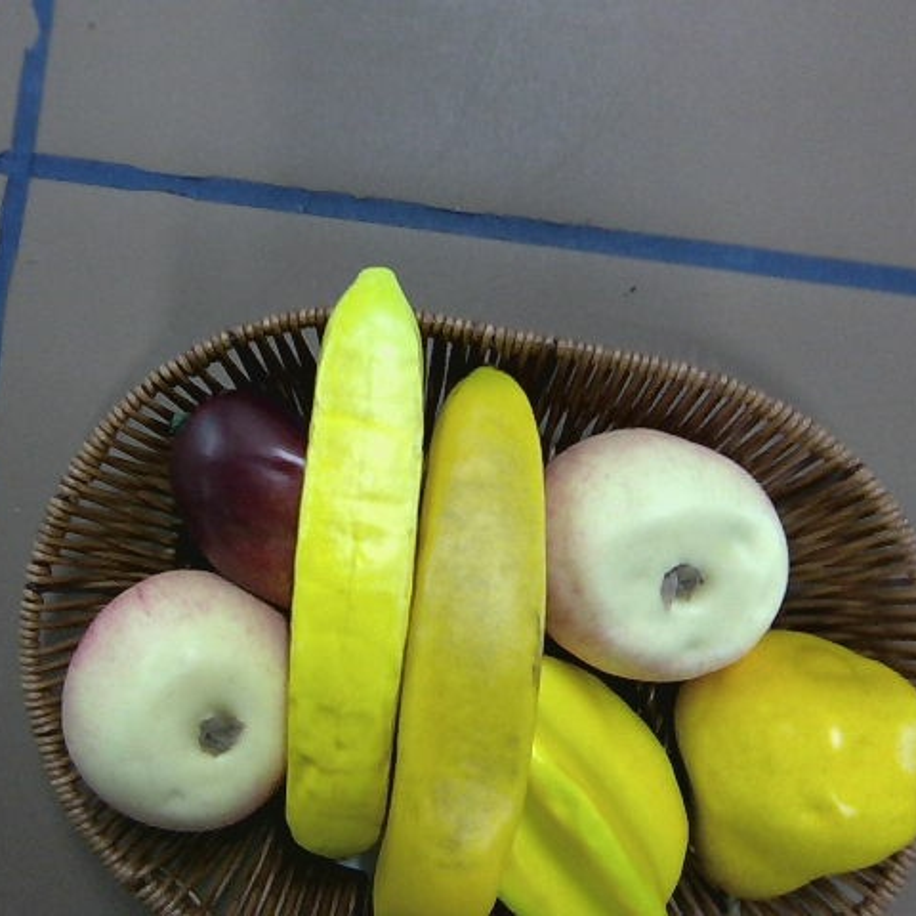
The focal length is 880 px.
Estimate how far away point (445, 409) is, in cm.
28.0
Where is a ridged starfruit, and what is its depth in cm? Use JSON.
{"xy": [602, 804], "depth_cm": 26.5}
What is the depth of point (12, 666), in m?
0.351
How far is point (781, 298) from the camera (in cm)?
33.0
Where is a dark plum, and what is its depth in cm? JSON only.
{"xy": [245, 487], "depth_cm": 28.1}
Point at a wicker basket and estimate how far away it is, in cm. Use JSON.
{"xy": [117, 518], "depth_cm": 32.1}
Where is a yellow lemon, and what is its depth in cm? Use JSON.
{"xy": [802, 766], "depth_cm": 25.3}
